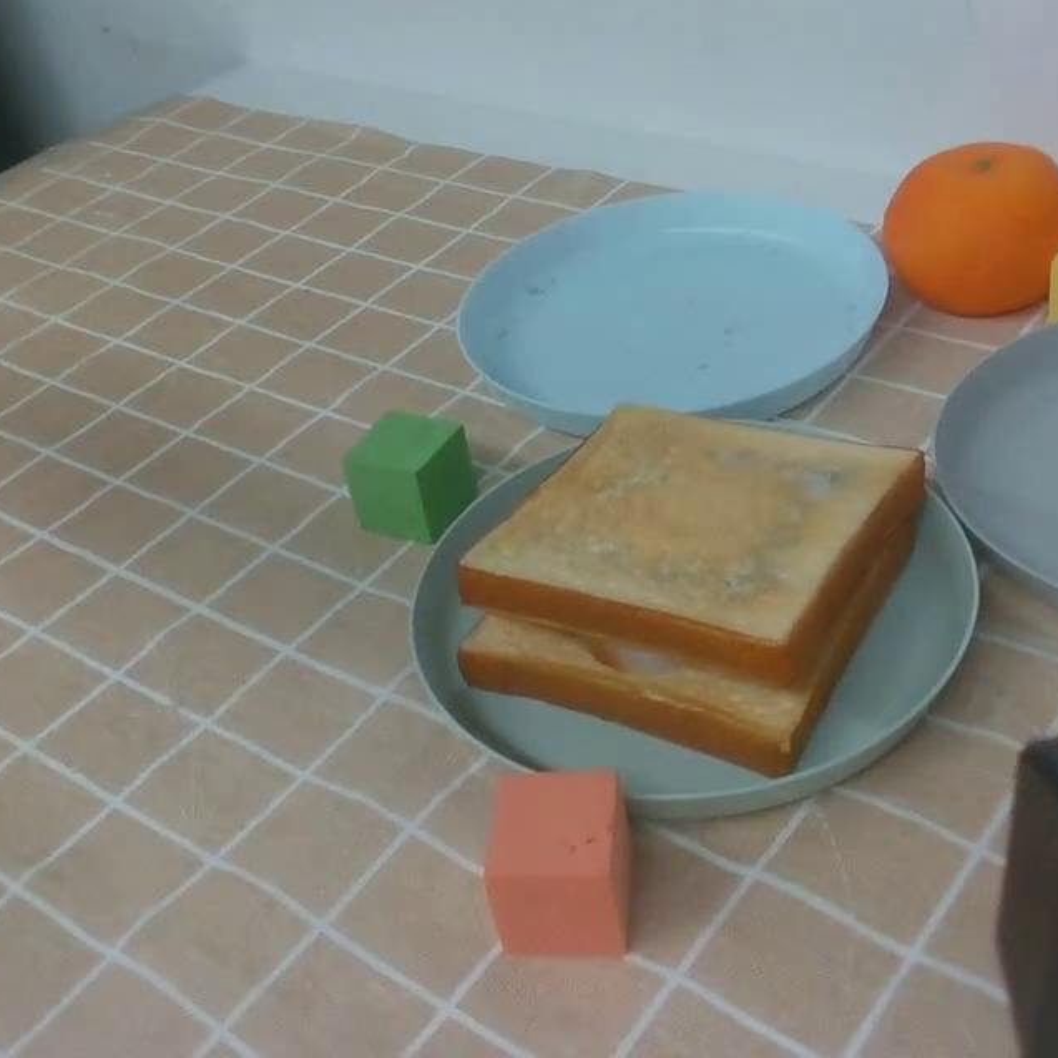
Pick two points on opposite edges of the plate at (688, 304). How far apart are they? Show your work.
True size ≈ 18.6 cm
Edge pixels: (457, 328), (885, 292)
Size in pixels = √((885 - 457)² + (328 - 292)²) = 430 px
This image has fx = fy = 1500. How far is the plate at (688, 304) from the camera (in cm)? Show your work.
Distance = focal length · true size / size in pixels = 1500 · 18.6 / 430 = 64.9 cm
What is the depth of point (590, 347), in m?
0.662
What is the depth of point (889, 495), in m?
0.486
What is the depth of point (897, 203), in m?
0.640
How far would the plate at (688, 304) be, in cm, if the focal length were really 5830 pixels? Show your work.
Distance = focal length · true size / size in pixels = 5830 · 18.6 / 430 = 252.2 cm
